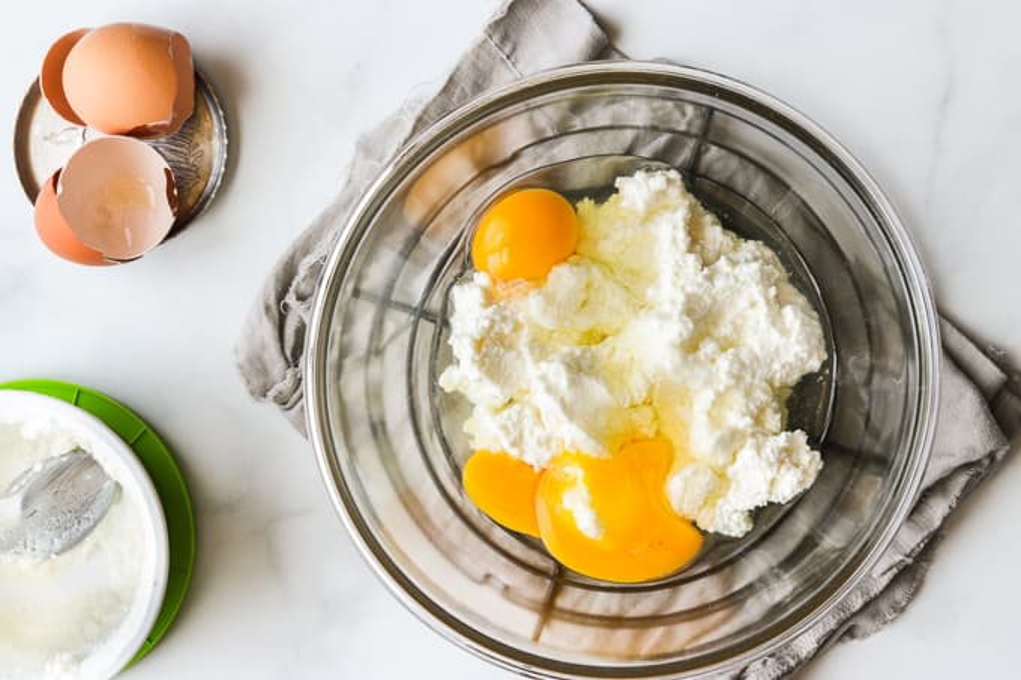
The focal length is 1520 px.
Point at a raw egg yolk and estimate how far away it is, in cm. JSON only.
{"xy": [614, 514], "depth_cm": 53.0}
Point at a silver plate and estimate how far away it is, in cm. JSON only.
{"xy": [177, 149], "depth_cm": 61.9}
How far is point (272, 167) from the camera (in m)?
0.615
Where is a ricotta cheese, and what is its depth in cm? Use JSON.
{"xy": [647, 355], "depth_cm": 53.6}
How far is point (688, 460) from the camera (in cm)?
53.8
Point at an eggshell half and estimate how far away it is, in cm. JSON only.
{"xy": [131, 80], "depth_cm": 58.8}
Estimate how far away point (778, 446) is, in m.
0.533
